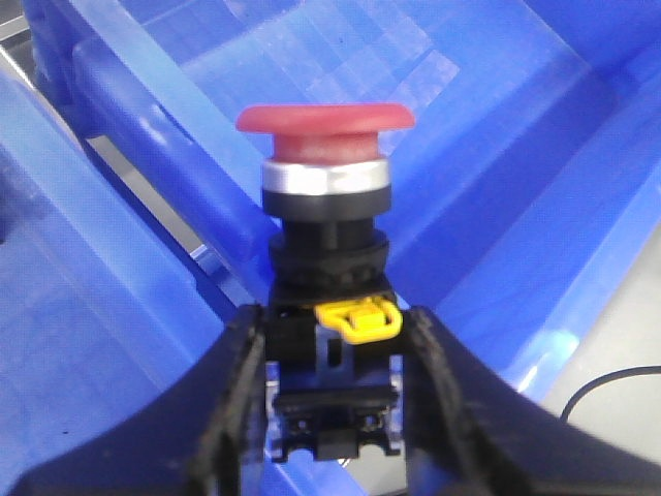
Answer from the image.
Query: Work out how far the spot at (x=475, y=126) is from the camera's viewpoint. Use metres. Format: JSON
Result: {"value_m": 0.471}
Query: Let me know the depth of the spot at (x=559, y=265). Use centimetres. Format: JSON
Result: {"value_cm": 25.9}
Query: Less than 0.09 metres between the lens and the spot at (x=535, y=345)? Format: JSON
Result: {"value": false}
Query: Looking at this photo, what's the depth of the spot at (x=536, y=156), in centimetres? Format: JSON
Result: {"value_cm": 47.5}
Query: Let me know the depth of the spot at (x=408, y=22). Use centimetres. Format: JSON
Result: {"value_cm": 50.0}
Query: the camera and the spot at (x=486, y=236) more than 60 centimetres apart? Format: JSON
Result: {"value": false}
